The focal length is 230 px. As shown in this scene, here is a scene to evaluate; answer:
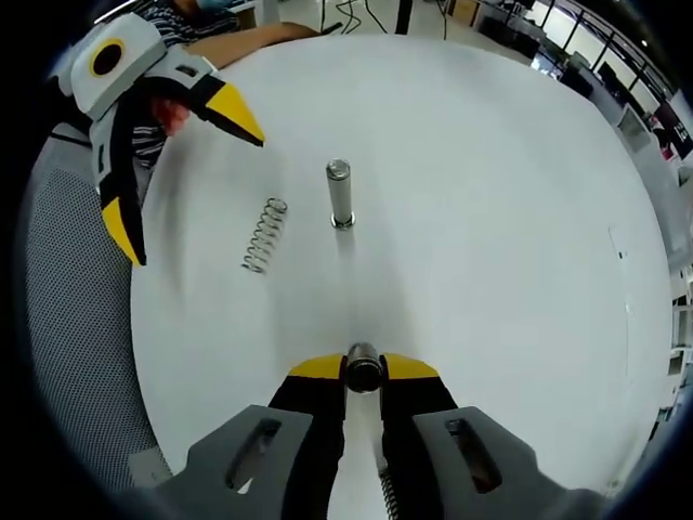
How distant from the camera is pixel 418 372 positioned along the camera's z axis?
0.086 meters

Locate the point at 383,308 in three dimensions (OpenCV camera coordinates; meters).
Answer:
(0.018, 0.032, 0.138)

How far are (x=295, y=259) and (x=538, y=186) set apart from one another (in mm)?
242

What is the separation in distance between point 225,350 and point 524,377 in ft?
0.713

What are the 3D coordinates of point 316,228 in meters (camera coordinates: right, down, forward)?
(-0.026, -0.019, 0.154)

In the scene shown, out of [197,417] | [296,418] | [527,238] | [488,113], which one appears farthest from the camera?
[488,113]

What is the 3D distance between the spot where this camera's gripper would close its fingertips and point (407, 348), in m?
0.029

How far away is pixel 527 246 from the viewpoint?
15.2 centimetres

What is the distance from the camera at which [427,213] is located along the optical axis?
6.23 inches

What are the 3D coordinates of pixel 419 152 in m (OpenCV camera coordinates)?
(0.055, -0.089, 0.177)

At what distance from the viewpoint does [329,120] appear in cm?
18.8

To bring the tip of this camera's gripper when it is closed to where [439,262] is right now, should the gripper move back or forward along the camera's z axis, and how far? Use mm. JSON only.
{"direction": "forward", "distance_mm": 22}

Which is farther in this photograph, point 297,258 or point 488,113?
point 488,113

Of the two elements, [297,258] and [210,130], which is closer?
[297,258]

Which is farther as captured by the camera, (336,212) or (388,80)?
(388,80)

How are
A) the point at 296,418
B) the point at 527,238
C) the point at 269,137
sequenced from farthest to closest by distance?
1. the point at 269,137
2. the point at 527,238
3. the point at 296,418

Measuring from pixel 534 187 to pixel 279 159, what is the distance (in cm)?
24.4

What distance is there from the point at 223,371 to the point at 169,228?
0.438ft

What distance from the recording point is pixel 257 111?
19.8 centimetres

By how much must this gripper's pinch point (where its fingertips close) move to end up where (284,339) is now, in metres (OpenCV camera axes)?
(-0.048, -0.010, 0.006)

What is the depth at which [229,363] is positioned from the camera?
125 mm

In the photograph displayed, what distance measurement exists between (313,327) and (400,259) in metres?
0.070

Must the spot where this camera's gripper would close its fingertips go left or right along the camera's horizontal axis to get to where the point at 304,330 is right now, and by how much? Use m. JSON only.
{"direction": "left", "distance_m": 0.035}

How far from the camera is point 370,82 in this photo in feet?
0.697

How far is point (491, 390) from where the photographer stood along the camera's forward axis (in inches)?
4.67

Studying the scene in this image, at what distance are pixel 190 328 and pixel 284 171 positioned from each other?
0.469 ft

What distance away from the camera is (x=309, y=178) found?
167mm
